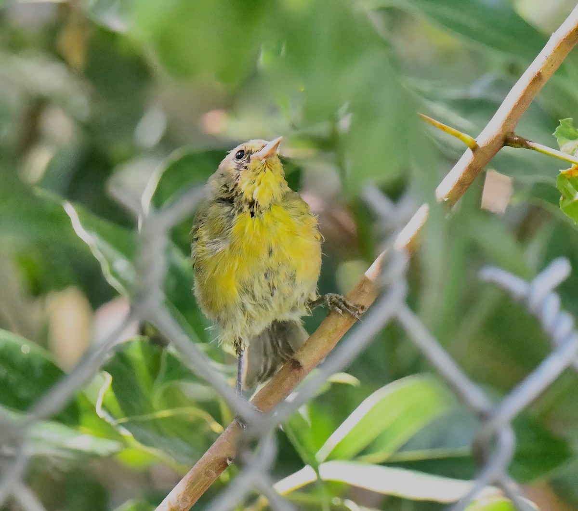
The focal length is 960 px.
Input: What's the depth of the green leaf seen at 397,482 in this frame (inches)? Answer in a sentence.
Output: The green leaf seen at 397,482 has a depth from the camera of 15.8 inches.
